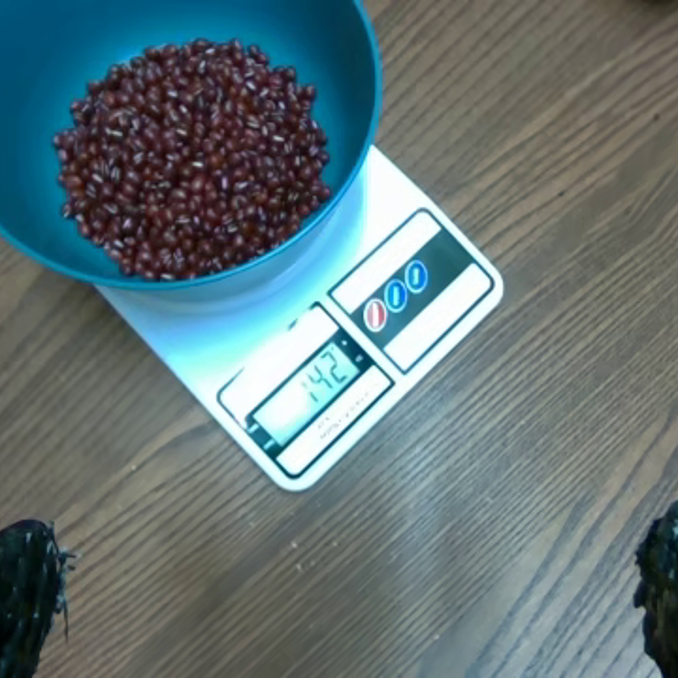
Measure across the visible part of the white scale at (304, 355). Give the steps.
Actual size ≈ 15.2 cm
Edges: (196, 396), (419, 188)
Size in pixels = √((419 − 196)² + (396 − 188)²) = 305 px
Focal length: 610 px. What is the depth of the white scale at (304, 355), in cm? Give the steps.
Depth = focal length × actual size ÷ size in pixels = 610 × 15.2 ÷ 305 = 30.4 cm
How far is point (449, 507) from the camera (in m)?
0.30
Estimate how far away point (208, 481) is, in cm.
30.2
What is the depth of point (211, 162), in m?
0.28
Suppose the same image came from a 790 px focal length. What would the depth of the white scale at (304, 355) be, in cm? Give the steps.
Depth = focal length × actual size ÷ size in pixels = 790 × 15.2 ÷ 305 = 39.4 cm
